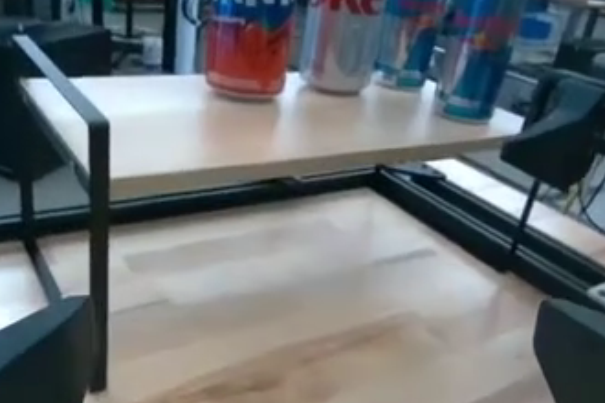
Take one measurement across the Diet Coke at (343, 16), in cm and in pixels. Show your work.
Real size ≈ 6.3 cm
Edges: (309, 12), (382, 22)
Apparent size = √((382 − 309)² + (22 − 12)²) = 74 px
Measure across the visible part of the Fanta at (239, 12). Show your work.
Real size ≈ 6.1 cm
Edges: (212, 10), (291, 17)
Apparent size = √((291 − 212)² + (17 − 10)²) = 79 px
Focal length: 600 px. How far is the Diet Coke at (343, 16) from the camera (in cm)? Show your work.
Depth = focal length × real size ÷ apparent size = 600 × 6.3 ÷ 74 = 51.1 cm
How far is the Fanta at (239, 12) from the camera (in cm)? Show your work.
Depth = focal length × real size ÷ apparent size = 600 × 6.1 ÷ 79 = 46.3 cm
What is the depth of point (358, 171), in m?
0.730
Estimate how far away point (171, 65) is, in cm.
390.7
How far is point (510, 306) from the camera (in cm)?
53.5
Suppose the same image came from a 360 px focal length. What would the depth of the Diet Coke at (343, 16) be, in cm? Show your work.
Depth = focal length × real size ÷ apparent size = 360 × 6.3 ÷ 74 = 30.6 cm
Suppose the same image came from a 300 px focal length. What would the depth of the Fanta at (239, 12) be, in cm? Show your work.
Depth = focal length × real size ÷ apparent size = 300 × 6.1 ÷ 79 = 23.2 cm
